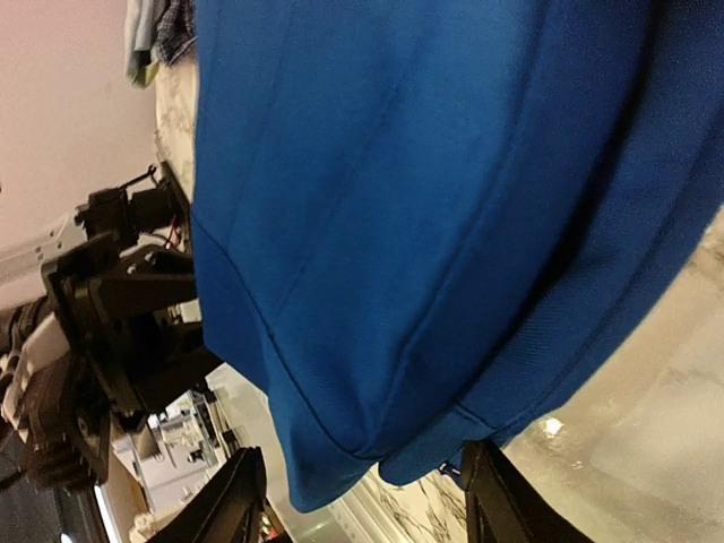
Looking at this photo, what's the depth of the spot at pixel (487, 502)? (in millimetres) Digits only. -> 68
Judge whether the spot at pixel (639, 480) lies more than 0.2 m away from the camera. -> nope
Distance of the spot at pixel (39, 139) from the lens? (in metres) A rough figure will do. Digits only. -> 0.50
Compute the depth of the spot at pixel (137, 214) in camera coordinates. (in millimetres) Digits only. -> 472
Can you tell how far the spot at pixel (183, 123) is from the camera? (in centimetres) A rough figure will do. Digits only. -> 38
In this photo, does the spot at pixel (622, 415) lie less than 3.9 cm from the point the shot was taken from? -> nope
